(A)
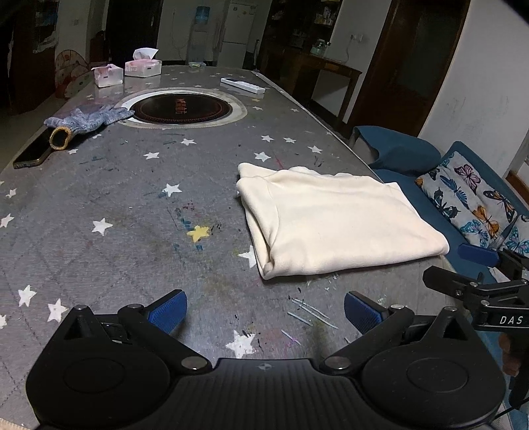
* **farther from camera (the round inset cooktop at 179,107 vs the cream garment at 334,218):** the round inset cooktop
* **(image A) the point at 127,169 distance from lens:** 282 mm
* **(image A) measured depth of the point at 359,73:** 2033 mm
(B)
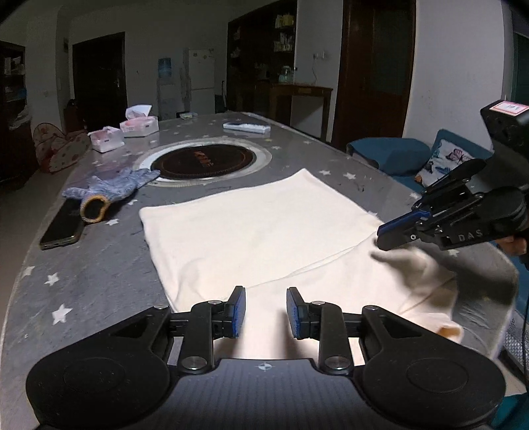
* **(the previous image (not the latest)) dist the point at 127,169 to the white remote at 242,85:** 535 mm
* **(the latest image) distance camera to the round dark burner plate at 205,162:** 509 mm
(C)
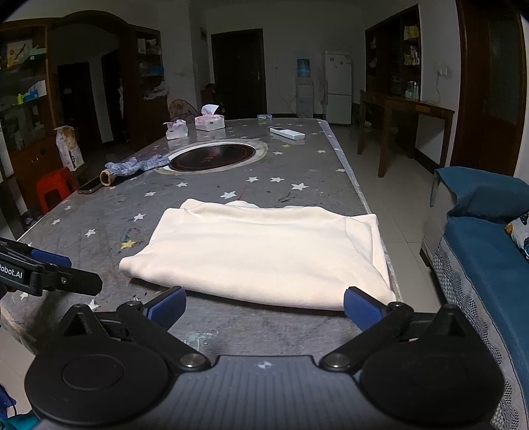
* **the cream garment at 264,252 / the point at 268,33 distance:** 5176 mm
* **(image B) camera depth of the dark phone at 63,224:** 281 mm
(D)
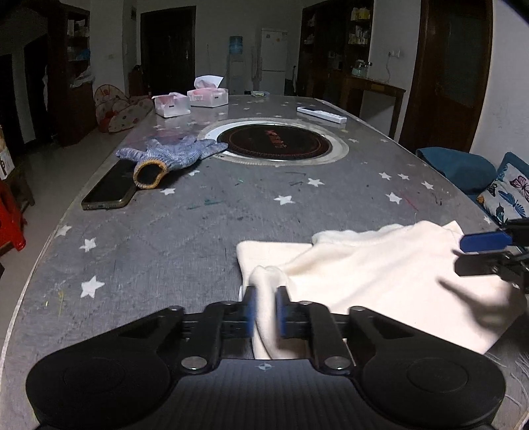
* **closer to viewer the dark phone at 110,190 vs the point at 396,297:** the point at 396,297
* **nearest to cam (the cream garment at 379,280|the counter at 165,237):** the cream garment
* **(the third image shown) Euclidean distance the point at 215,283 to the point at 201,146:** 628 mm
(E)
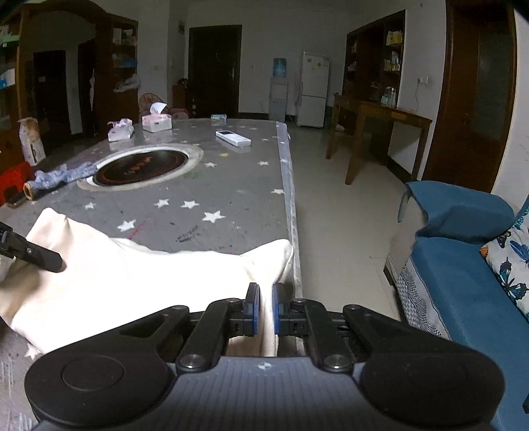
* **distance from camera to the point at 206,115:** 4489 mm
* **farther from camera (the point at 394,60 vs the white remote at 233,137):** the point at 394,60
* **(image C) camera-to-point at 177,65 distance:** 3462 mm
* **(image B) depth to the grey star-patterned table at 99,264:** 237 mm
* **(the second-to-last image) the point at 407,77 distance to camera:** 1833 mm
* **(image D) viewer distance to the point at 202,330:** 77 mm
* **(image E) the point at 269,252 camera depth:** 177 mm
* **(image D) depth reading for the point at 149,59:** 3333 mm
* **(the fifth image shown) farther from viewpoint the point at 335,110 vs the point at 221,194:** the point at 335,110
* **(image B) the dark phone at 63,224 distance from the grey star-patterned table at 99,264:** 134 mm
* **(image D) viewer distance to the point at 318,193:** 315 mm
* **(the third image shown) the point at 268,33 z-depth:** 3696 mm
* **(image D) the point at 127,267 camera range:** 201 mm
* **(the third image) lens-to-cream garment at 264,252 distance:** 253 mm
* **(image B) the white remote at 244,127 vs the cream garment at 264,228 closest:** the cream garment
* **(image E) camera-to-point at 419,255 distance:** 811 mm
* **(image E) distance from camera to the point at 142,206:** 350 mm
